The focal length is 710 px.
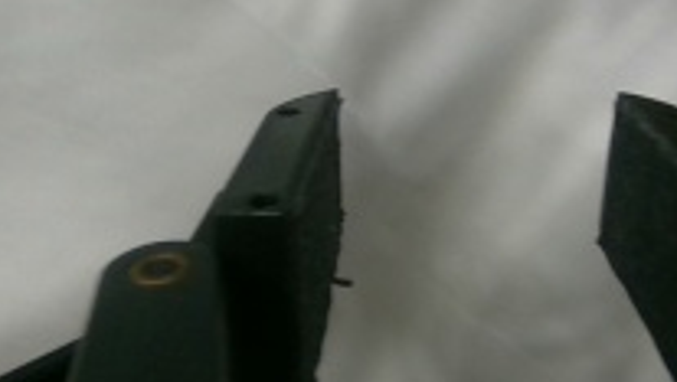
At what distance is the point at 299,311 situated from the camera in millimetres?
79

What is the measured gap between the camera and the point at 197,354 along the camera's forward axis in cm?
6.1

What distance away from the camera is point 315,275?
8.8cm

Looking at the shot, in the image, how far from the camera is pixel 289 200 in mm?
78
